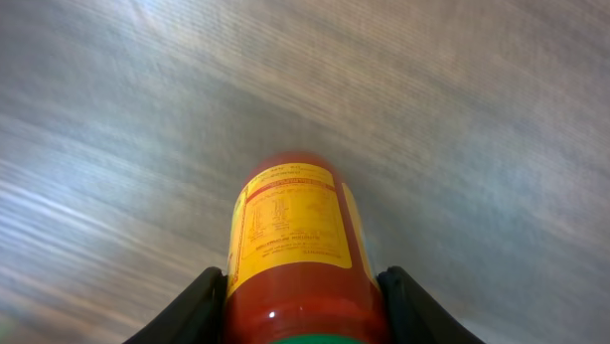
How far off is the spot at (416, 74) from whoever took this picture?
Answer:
20.7 centimeters
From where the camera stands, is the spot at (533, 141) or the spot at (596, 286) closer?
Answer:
the spot at (533, 141)
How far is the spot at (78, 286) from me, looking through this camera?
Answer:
26.5 centimeters
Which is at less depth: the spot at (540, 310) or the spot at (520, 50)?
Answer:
the spot at (520, 50)
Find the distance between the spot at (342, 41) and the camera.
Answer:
20.1 centimeters
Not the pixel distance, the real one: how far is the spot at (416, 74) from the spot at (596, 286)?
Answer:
23.3 centimeters
